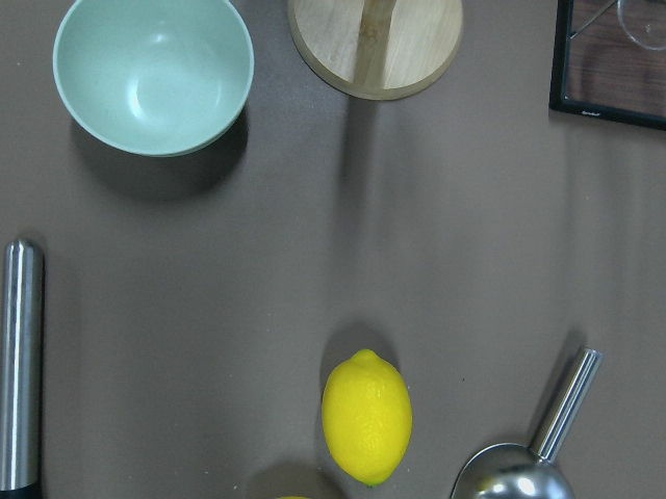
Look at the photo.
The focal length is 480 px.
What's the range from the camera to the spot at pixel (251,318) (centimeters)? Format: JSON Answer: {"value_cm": 37.6}
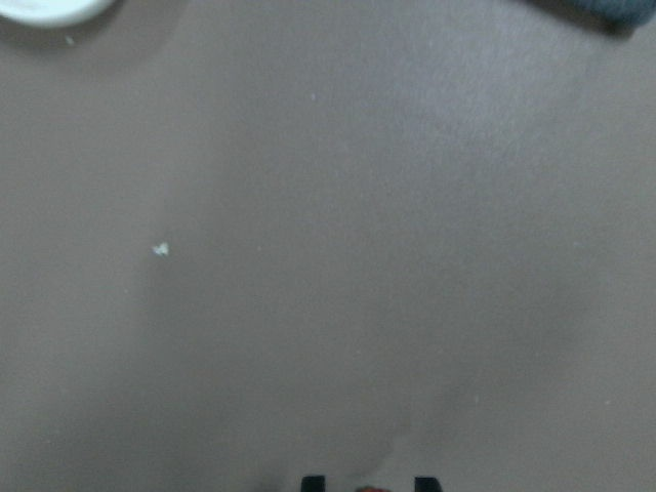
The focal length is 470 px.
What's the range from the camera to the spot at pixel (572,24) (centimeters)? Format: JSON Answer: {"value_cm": 18.1}
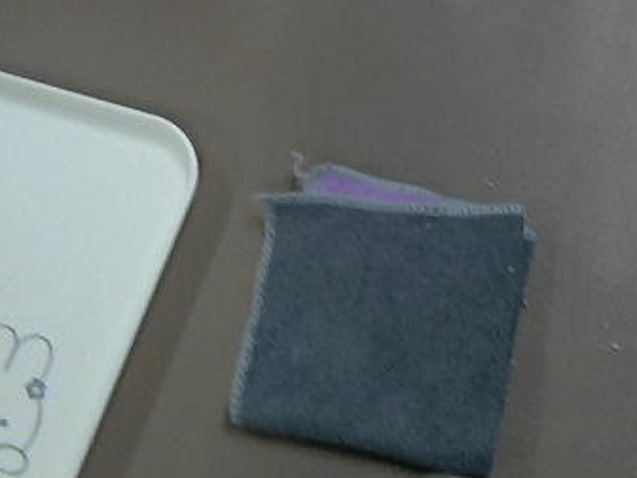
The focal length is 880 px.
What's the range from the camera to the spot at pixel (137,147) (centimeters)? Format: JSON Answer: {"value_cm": 52.6}
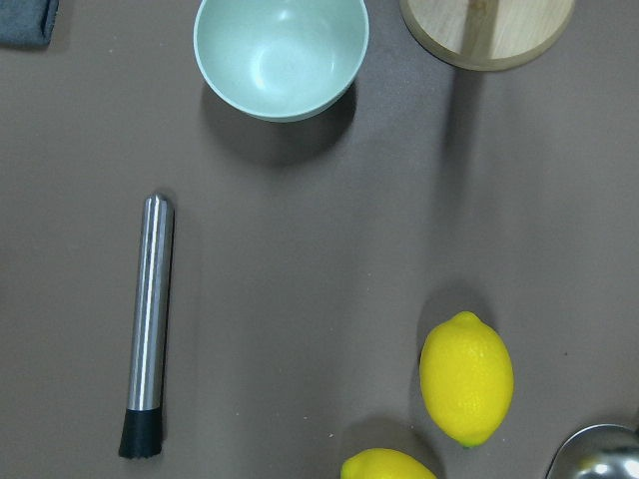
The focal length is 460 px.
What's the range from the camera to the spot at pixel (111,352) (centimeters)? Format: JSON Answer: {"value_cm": 38.6}
